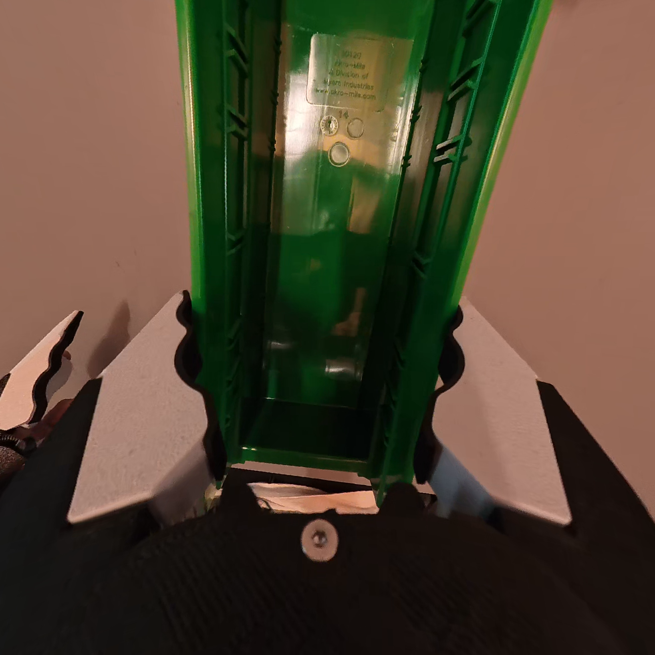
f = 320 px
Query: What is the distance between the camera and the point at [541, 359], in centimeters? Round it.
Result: Somewhere near 36 centimeters.
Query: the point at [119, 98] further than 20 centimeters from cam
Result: Yes.
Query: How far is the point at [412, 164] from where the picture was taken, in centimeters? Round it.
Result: Its depth is about 16 centimeters.
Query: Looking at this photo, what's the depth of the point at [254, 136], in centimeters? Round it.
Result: Maybe 15 centimeters.
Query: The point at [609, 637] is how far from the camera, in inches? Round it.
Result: I'd say 2 inches.
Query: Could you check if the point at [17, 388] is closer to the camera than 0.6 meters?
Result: Yes.
